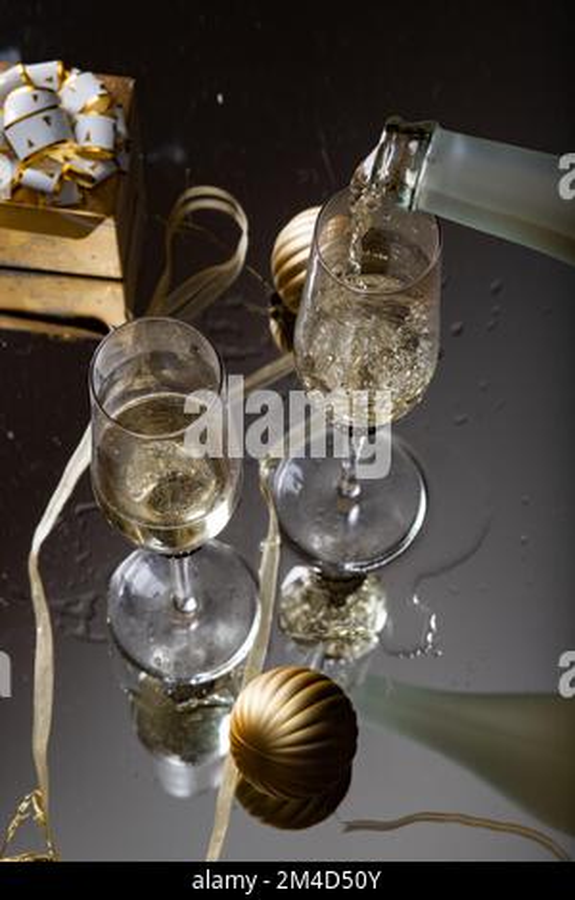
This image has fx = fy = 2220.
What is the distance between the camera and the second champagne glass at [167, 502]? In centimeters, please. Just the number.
92.1
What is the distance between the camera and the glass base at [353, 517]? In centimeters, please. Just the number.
104.2
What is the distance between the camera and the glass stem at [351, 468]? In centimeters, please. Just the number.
104.2
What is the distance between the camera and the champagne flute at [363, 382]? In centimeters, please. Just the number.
96.1
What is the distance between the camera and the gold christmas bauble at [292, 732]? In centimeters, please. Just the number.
92.9
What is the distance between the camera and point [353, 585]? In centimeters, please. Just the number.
102.3
